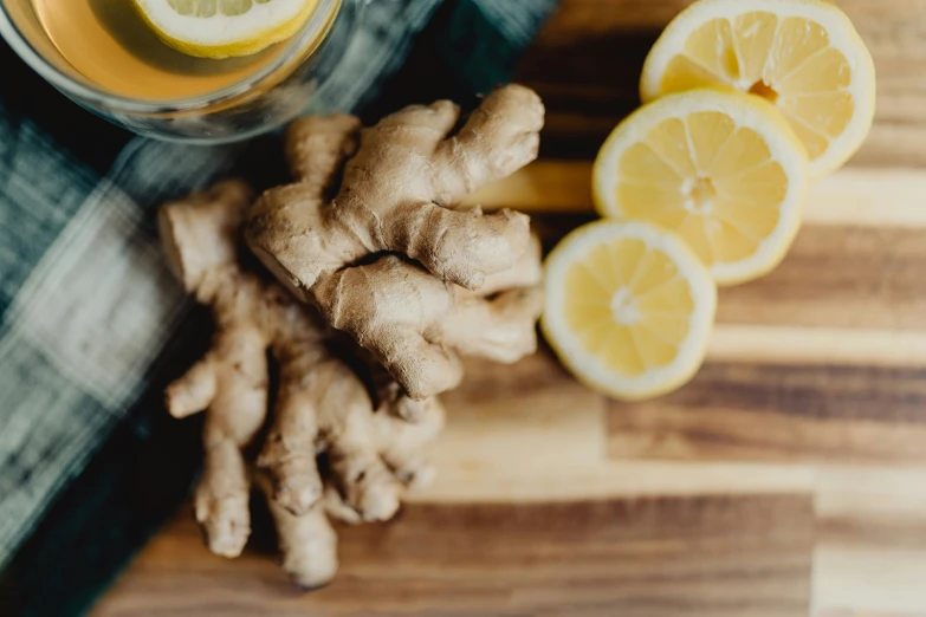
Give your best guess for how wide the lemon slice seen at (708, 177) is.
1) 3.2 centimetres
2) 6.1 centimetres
2
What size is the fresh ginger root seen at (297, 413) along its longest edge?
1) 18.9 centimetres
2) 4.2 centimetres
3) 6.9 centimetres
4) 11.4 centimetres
4
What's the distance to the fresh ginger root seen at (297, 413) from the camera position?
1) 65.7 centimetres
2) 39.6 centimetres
2
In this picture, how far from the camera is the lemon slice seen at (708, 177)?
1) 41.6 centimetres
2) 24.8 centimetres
1
